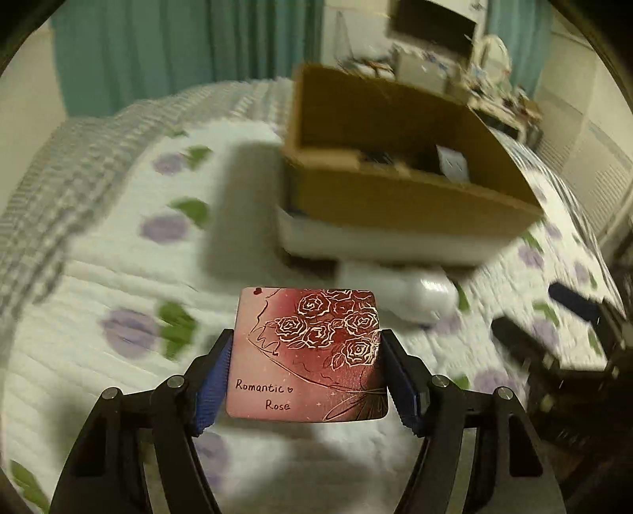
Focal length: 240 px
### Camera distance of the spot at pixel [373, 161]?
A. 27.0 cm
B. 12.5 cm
A

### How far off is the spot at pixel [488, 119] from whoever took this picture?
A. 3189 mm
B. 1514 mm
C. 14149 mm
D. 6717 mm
B

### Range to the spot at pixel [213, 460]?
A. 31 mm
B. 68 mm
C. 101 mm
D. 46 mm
C

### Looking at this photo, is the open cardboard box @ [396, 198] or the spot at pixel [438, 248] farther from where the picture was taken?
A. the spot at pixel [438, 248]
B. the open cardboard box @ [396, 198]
A

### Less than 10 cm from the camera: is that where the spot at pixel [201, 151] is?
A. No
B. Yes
A

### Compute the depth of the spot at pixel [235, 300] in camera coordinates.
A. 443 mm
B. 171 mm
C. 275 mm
B

